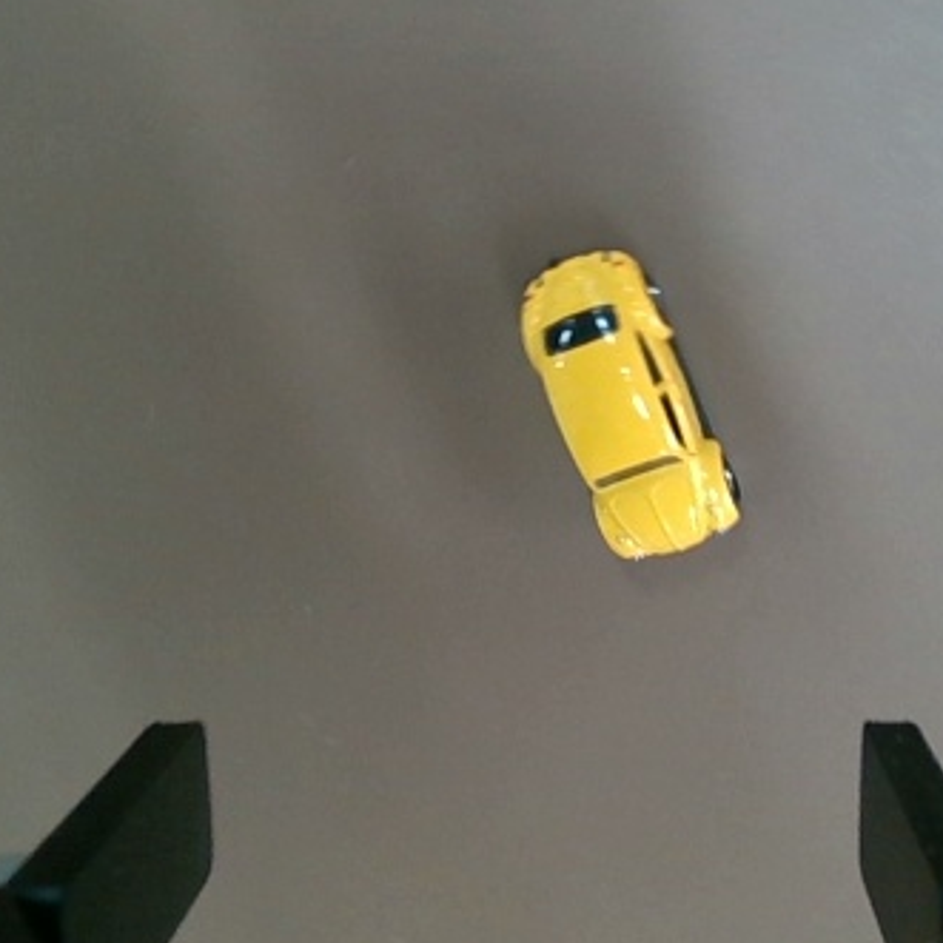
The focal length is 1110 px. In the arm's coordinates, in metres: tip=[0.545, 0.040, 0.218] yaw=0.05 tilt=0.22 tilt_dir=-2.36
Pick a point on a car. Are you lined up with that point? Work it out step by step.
Car: at (628, 405)
Going straight down, the gripper lands at: (674, 374)
Error right in the image ≈ -0.013 m
Error up in the image ≈ -0.006 m
Image right, in the arm's axes = (cos(yaw), sin(yaw)) = (cos(0.05), sin(0.05)) = (0.999, 0.050)
Image up, in the arm's axes = (-sin(yaw), cos(yaw)) = (-0.050, 0.999)
Move = error right × image right + error up × image up = -0.013 × (0.999, 0.050) + (-0.006) × (-0.050, 0.999) = (-0.013, -0.007) m
New position = tip + move = (0.545, 0.040) + (-0.013, -0.007) = (0.532, 0.033) m
Distance to move = √((-0.013)² + (-0.007)²) = 0.015 m
Lined up (within 0.02 m)? 0.015 < 0.02, so yes
